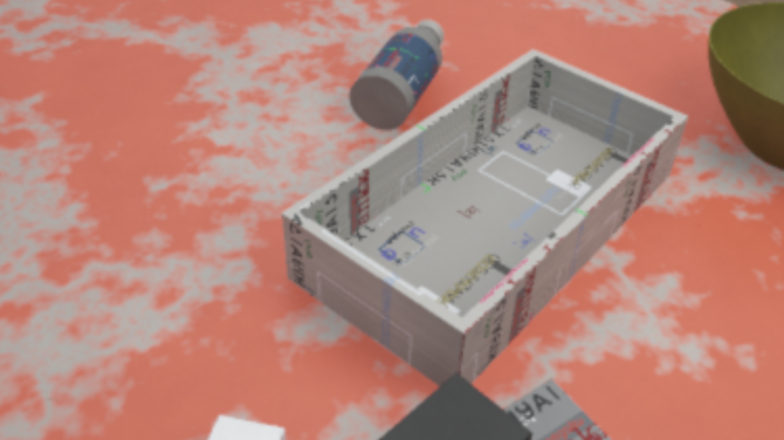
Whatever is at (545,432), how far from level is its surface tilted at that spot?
0°
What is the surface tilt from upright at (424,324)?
0°
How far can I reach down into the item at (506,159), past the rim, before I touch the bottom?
5.2 cm
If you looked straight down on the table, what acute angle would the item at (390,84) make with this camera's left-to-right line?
69°
